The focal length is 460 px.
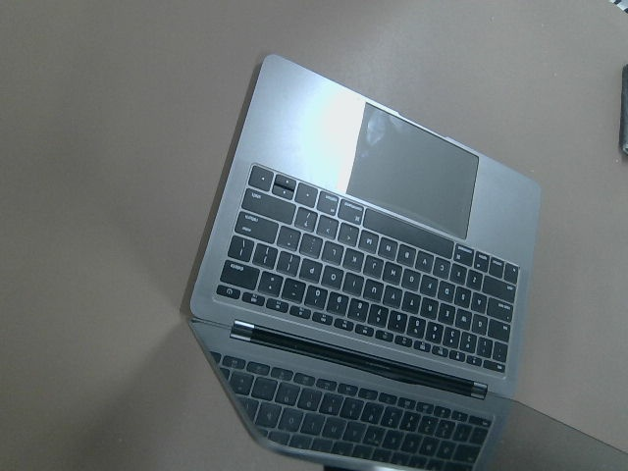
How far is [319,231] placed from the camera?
36.1 centimetres

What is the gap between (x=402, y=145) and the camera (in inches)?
15.93

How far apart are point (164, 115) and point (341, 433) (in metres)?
0.248

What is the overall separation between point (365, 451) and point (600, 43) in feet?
1.891

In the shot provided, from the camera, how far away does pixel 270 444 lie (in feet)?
0.606

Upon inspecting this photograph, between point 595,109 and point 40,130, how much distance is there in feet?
1.845

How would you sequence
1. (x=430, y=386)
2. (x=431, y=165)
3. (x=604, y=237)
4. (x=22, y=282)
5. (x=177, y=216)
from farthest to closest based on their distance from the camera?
(x=604, y=237) → (x=431, y=165) → (x=430, y=386) → (x=177, y=216) → (x=22, y=282)

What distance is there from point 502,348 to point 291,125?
27.7 centimetres

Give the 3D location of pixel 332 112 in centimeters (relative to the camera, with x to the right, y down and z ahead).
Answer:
(1.5, -10.5, 38.0)

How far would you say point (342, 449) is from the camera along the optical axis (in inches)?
7.86

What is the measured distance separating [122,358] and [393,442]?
0.184 metres

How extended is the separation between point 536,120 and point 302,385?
1.287 feet

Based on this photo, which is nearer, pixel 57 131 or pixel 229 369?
pixel 229 369

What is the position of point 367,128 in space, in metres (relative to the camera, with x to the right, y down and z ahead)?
(0.046, -0.095, 0.392)

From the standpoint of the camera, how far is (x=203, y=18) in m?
0.354

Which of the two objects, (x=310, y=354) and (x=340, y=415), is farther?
(x=310, y=354)

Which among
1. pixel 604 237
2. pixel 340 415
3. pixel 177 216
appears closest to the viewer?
pixel 340 415

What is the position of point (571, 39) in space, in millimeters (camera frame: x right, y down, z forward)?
(299, -231, 528)

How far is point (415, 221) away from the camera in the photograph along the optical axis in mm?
399

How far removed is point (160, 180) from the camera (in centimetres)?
32.6

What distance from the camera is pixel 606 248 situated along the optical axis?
50.8 cm

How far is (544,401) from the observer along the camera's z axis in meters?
0.443

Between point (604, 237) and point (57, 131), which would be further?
point (604, 237)
